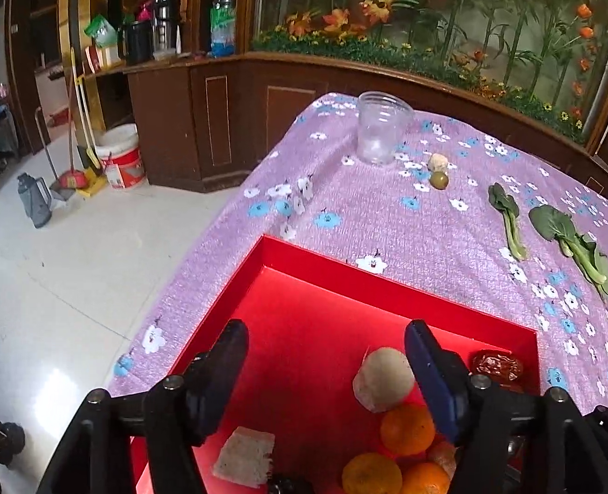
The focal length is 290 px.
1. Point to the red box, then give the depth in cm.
(398, 289), 19.2 cm
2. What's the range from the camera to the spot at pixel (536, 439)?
4.3 cm
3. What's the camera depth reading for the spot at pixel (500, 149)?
48.3 cm
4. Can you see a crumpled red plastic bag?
nope
